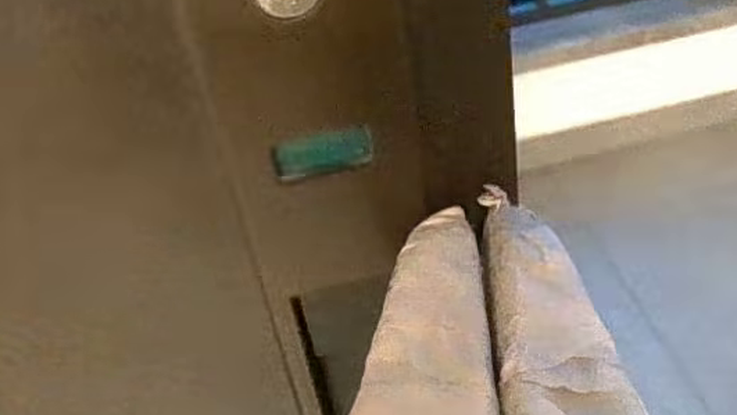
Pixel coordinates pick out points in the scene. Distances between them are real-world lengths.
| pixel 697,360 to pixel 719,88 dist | 0.78 m |
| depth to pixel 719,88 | 2.06 m |
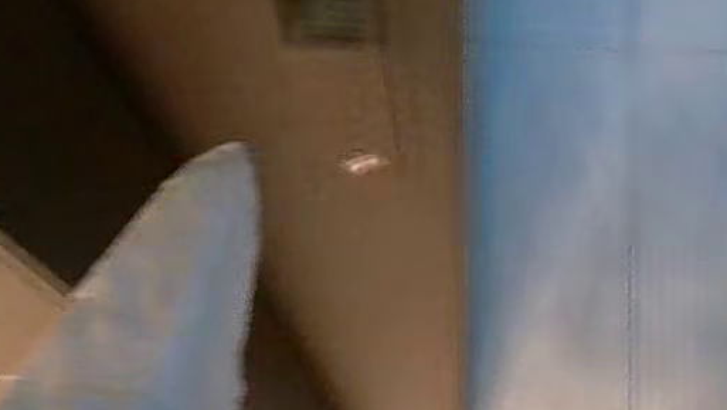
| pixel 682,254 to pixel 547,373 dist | 0.25 m |
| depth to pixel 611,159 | 1.31 m |
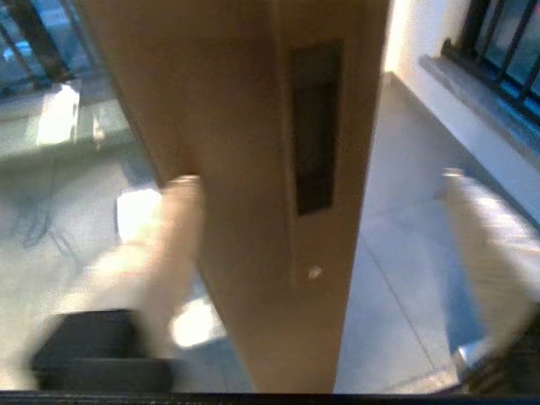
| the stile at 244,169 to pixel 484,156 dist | 1.65 m |
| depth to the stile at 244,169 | 0.14 m |
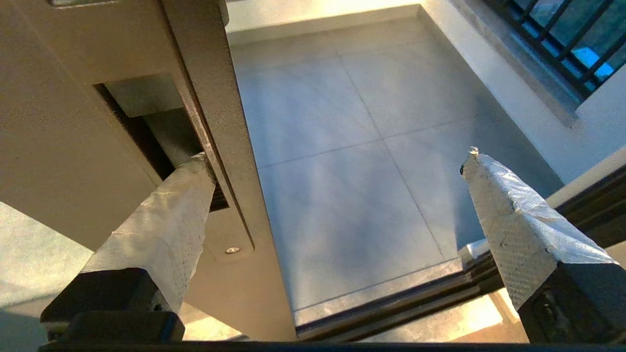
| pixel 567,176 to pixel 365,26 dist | 1.30 m |
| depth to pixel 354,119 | 1.53 m |
